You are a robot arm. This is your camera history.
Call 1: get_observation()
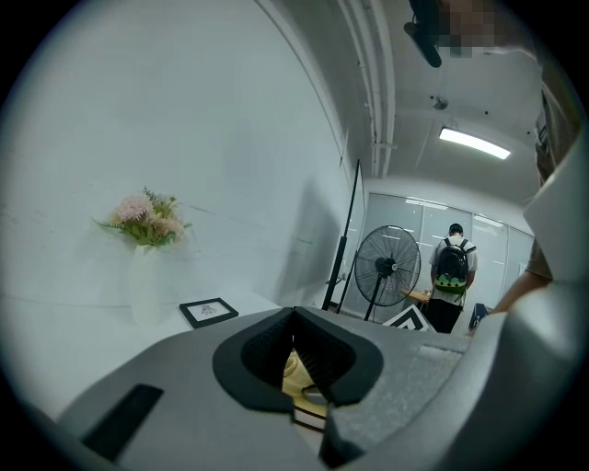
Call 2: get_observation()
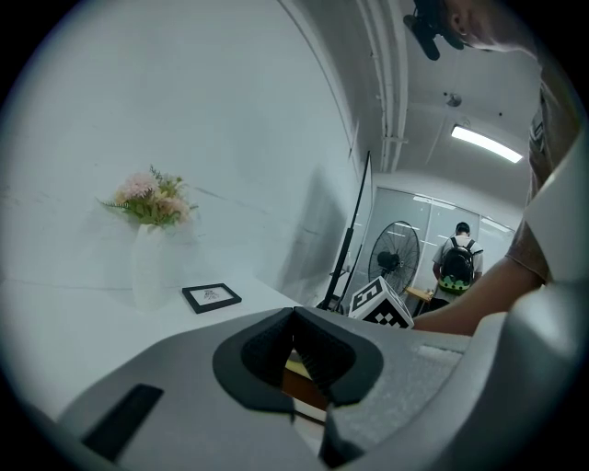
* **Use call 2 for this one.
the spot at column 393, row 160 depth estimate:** 1974 mm
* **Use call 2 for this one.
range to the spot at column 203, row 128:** 298 mm
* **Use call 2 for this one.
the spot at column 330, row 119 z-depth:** 876 mm
